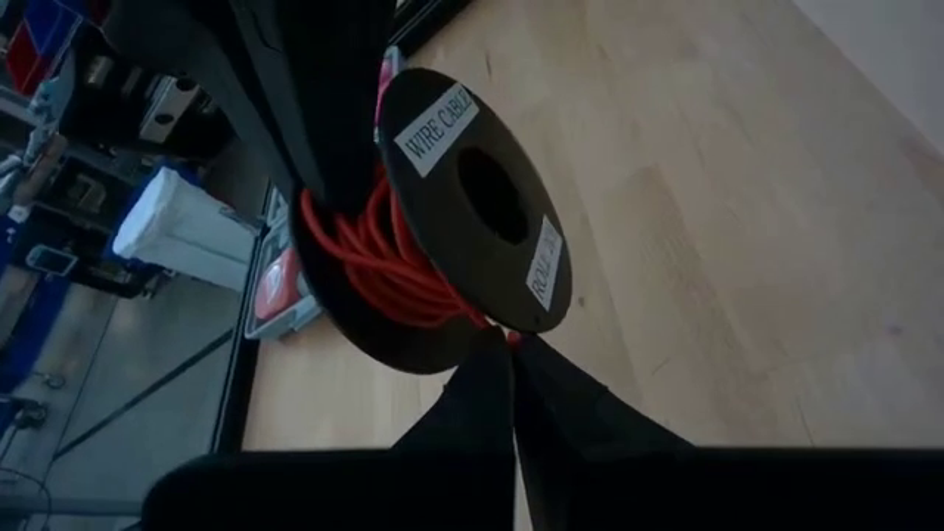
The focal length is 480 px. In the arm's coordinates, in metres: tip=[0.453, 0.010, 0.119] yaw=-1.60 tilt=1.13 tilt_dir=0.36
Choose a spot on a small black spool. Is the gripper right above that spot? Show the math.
Small black spool: pixel (477, 251)
Where the gripper would land: (519, 352)
Offset right in the image ≈ 0.006 m, after correcting for the viewing angle (in raw pixels, the point is left of the landing spot)
Offset up in the image ≈ 0.013 m
Image right, in the arm's axes = (cos(yaw), sin(yaw)) = (cos(-1.60), sin(-1.60)) = (-0.029, -1.000)
Image up, in the arm's axes = (-sin(yaw), cos(yaw)) = (1.000, -0.029)
Move = offset right × image right + offset up × image up = 0.006 × (-0.029, -1.000) + 0.013 × (1.000, -0.029) = (0.013, -0.006) m
Goal = tip + move = (0.453, 0.010) + (0.013, -0.006) = (0.466, 0.004) m
Distance to move = √(0.013² + (-0.006)²) = 0.014 m
Lined up (within 0.02 m)? 0.014 < 0.02, so yes
